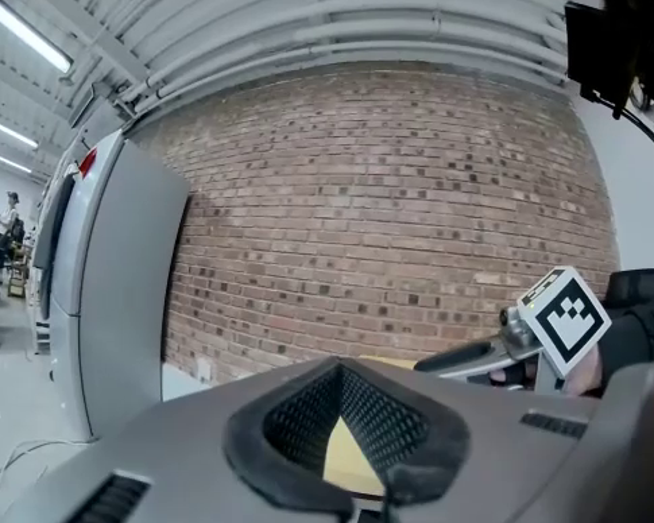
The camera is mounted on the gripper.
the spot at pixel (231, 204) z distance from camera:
109.3cm.
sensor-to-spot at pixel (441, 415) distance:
5.3cm.
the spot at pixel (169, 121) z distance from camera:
153.6cm.
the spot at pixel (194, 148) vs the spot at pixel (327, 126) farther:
The spot at pixel (194, 148).
